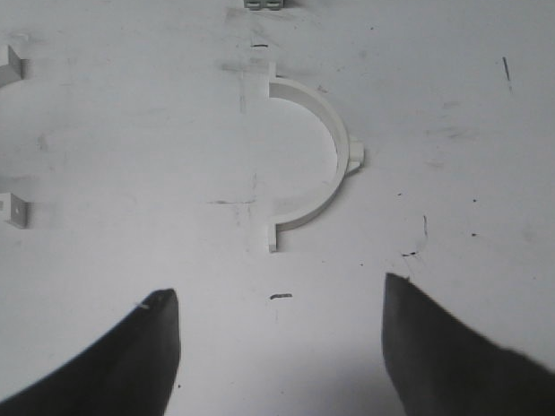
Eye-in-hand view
**Question:** Estimate the distance from the camera to the point at (22, 110).
**Answer:** 359mm

**Question:** Tell me the distance from the viewpoint to the point at (107, 109).
**Answer:** 360mm

**Question:** Taking depth into account, what's the distance between the point at (108, 126) and the point at (549, 217)?
**Answer:** 348mm

**Question:** Report the depth value at the point at (549, 217).
**Answer:** 335mm

**Question:** From where this photo was taken, how far away is the point at (14, 200)?
**Answer:** 319mm

**Question:** Tell me the distance from the viewpoint to the point at (74, 173).
**Answer:** 342mm

